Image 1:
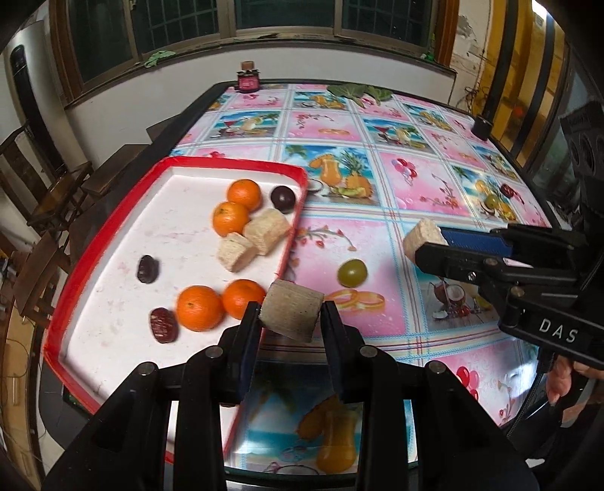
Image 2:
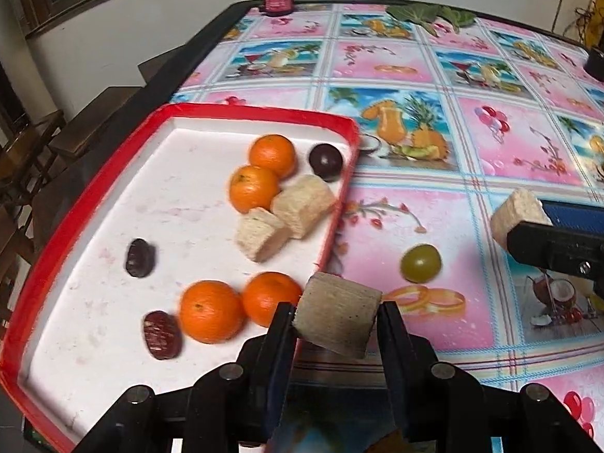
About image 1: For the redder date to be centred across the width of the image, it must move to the right.
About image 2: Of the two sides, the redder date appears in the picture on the left.
